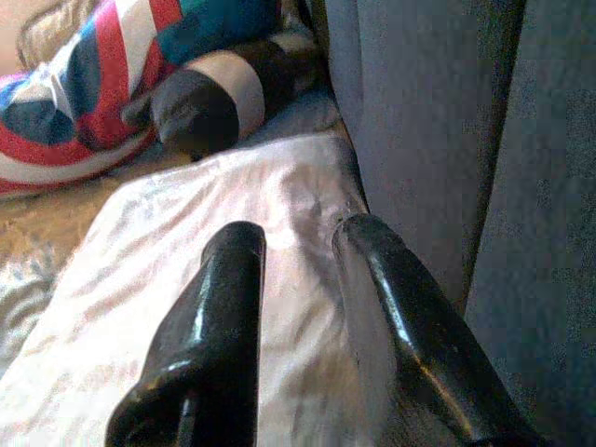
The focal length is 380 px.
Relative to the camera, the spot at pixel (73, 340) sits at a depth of 13 inches.
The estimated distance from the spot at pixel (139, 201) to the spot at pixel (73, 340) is 7 inches.
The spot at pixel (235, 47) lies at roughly 23 inches from the camera.
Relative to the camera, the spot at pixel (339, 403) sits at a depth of 10 inches.
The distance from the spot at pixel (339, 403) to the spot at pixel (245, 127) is 18 inches.
